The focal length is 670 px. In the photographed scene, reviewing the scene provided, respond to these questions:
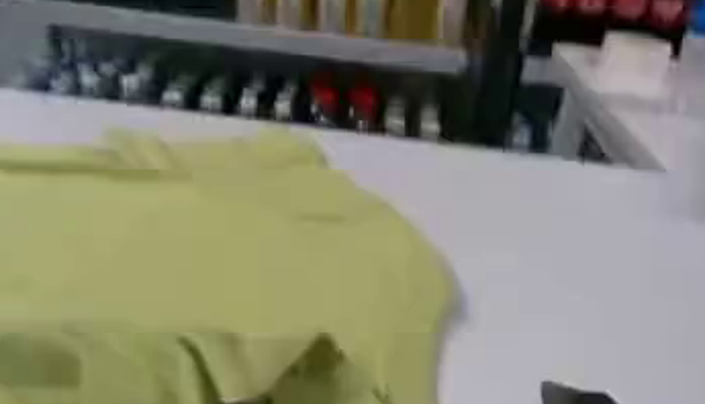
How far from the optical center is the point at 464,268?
1.313 feet

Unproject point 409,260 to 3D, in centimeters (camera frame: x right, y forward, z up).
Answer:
(3.4, 38.5, -3.4)

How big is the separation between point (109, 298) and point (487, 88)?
93.8 cm

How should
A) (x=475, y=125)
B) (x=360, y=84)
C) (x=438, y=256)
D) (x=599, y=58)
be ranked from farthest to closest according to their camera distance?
(x=360, y=84) → (x=475, y=125) → (x=599, y=58) → (x=438, y=256)

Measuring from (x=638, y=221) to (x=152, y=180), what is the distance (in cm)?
34.9

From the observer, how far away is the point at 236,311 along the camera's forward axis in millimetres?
340

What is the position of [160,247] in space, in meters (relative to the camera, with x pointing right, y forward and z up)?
(-0.109, 0.387, -0.027)

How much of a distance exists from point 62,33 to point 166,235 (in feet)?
4.491

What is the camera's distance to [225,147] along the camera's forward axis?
0.517 metres

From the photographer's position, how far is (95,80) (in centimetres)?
130.2

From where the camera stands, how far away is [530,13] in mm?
1136

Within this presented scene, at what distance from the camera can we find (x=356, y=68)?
4.632 ft

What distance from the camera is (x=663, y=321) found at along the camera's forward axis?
1.205ft

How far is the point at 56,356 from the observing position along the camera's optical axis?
0.891 ft

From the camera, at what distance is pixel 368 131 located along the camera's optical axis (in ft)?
4.287

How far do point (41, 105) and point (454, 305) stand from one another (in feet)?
1.297

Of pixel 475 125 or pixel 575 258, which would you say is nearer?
pixel 575 258

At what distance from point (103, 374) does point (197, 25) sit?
105.5 cm

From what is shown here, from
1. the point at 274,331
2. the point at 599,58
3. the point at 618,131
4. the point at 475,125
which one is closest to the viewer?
the point at 274,331

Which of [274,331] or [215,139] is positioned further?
[215,139]

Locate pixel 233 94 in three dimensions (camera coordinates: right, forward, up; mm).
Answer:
(-235, 1380, 212)

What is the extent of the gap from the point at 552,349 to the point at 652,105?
0.589 meters

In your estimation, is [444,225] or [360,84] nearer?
[444,225]
